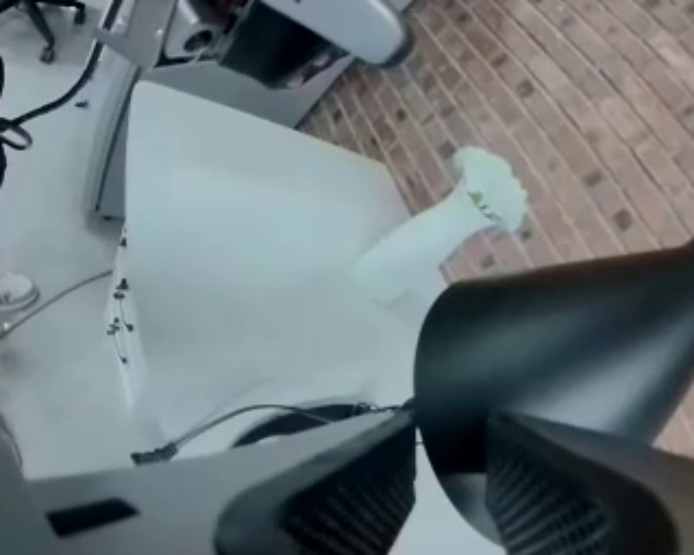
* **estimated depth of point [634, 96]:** 16 inches
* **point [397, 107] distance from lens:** 33 inches
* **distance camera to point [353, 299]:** 21 inches
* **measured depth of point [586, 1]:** 17 inches
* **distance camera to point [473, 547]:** 15 inches
